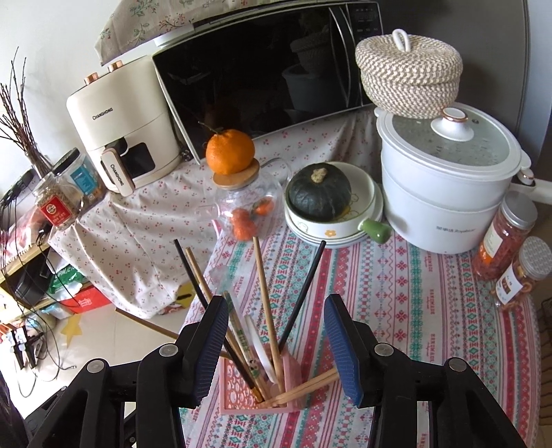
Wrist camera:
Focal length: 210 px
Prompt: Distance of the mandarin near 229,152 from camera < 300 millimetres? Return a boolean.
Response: False

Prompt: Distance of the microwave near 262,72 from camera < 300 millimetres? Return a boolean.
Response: False

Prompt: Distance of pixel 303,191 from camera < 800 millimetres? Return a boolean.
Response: True

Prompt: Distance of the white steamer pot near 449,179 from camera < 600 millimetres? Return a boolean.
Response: True

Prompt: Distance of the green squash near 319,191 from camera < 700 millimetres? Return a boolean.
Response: True

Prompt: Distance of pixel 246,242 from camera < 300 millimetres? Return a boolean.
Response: False

